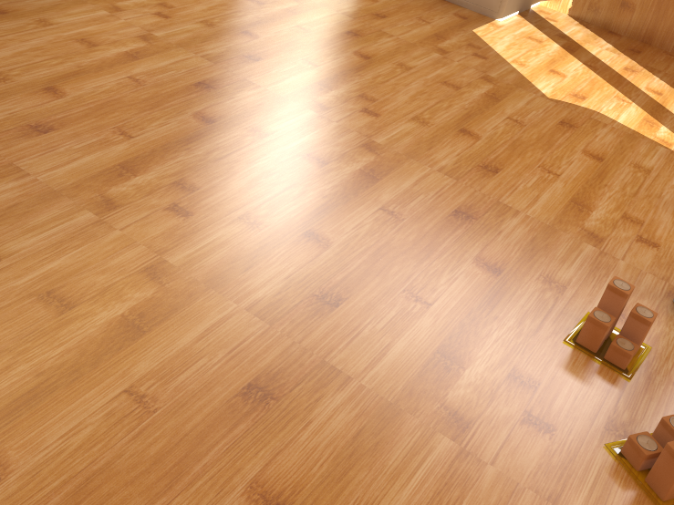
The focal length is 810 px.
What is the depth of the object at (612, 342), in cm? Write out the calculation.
Opposite edges: (634, 285), (587, 354)
Physical size ≈ 16.5 cm
Apparent size = √((634 − 587)² + (354 − 285)²) = 83 px
Distance = focal length × physical size ÷ apparent size = 810 × 16.5 ÷ 83 = 161.0 cm
